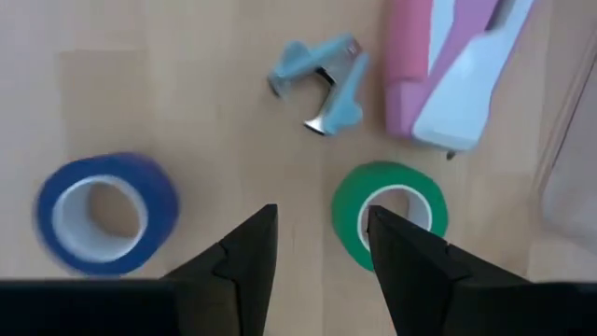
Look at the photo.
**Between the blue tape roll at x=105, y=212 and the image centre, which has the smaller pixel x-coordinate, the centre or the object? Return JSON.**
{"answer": "the object"}

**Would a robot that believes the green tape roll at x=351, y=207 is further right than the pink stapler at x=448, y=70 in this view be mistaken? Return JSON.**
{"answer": "yes"}

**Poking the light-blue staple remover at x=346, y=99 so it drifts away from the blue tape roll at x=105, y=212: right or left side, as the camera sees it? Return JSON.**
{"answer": "left"}

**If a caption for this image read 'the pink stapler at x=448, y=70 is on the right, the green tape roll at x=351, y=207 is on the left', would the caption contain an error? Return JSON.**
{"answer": "no"}

